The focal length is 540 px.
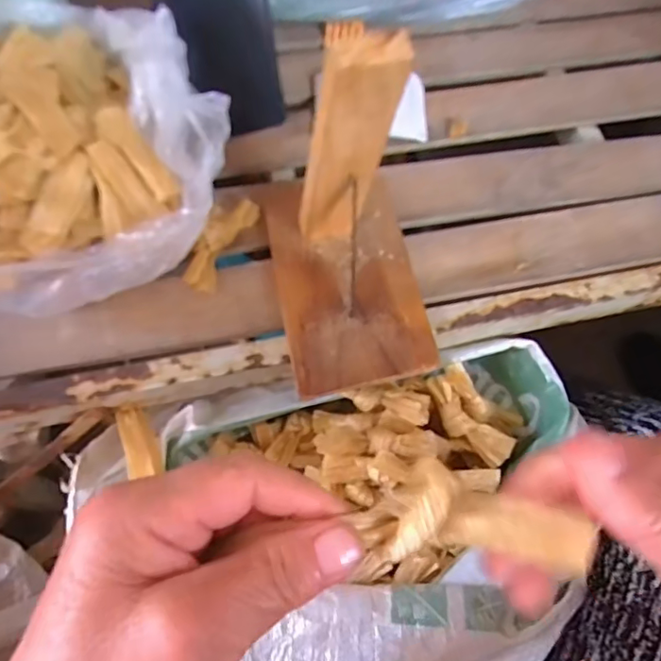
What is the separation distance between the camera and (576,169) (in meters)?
0.478

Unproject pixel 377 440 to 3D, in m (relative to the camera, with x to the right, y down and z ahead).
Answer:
(0.033, 0.079, 0.387)

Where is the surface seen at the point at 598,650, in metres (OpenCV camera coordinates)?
(0.165, 0.197, 0.334)

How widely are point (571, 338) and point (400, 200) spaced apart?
0.456 metres

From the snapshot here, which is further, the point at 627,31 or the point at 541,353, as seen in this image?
the point at 627,31

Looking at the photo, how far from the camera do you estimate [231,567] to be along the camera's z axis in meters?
0.158

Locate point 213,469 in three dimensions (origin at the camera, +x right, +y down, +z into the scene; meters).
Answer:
(-0.036, 0.043, 0.168)

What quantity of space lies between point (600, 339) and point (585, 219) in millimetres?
377

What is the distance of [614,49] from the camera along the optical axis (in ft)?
1.821

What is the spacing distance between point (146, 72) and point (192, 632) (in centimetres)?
35.9

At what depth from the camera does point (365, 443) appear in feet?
1.274

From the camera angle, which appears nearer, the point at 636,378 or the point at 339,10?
the point at 339,10

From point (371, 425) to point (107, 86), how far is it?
0.335 meters

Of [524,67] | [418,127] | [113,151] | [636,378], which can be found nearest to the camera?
[113,151]

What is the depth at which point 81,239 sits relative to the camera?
1.200ft

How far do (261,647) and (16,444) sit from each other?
1.352ft

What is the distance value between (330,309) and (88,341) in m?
0.172

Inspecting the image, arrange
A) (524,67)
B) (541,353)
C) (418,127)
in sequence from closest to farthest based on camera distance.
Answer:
(541,353) < (418,127) < (524,67)

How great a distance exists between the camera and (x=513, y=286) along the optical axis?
0.424 m

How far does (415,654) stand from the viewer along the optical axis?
287 millimetres

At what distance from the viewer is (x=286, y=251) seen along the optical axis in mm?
407

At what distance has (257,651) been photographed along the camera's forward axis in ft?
0.964
